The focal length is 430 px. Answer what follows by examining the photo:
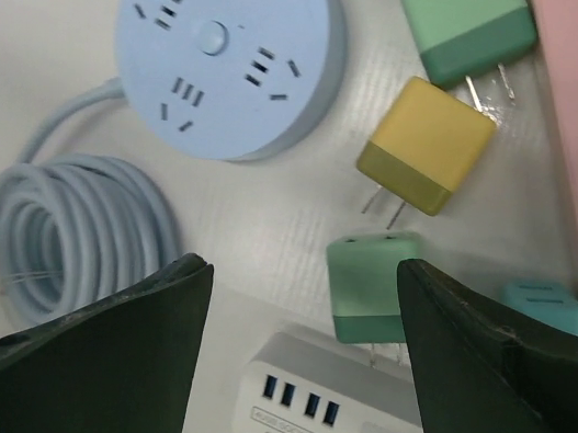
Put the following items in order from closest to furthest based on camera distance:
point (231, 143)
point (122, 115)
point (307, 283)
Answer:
point (231, 143)
point (307, 283)
point (122, 115)

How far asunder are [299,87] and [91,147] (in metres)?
0.14

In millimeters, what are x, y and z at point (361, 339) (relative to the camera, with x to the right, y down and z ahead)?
(32, 55, 191)

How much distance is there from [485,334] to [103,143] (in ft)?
0.78

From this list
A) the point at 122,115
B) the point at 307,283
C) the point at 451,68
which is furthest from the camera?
the point at 122,115

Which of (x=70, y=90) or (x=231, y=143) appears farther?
(x=70, y=90)

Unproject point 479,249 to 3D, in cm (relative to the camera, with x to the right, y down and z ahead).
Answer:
(8.7, 1.5, 19.1)

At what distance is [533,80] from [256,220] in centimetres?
14.4

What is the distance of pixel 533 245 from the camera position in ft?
0.60

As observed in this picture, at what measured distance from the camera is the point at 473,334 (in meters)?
0.08

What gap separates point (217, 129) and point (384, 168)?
0.08 meters

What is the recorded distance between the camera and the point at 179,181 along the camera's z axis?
0.24 metres

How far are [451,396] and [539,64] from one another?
0.13 m

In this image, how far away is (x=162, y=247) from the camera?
9.22 inches

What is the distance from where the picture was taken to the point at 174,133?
205 millimetres

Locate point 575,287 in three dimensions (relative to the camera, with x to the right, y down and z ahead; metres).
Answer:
(0.119, 0.030, 0.172)

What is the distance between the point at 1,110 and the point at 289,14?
21.0 cm

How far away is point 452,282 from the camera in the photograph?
0.12 meters

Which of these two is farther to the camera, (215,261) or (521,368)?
(215,261)

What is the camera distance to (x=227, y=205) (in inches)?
9.16

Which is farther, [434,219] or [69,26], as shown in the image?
[69,26]

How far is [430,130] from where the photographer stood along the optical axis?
0.549 feet

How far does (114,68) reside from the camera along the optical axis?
24.6 cm
